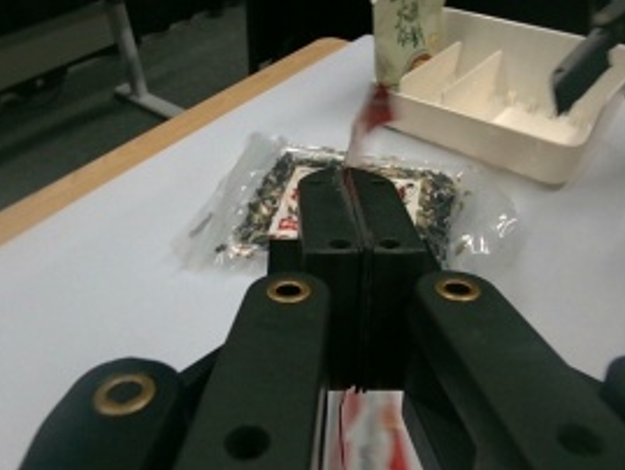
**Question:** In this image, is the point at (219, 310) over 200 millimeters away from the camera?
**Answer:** yes

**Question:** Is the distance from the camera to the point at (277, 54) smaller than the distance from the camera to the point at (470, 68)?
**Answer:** no

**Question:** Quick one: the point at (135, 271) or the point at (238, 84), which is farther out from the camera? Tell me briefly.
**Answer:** The point at (238, 84).

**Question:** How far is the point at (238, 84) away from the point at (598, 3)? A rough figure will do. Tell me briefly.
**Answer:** Roughly 504 millimeters in a straight line.

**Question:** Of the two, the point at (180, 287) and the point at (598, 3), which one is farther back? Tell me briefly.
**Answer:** The point at (180, 287) is the farther one.

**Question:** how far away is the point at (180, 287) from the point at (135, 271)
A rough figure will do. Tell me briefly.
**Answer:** Straight line: 45 millimeters.

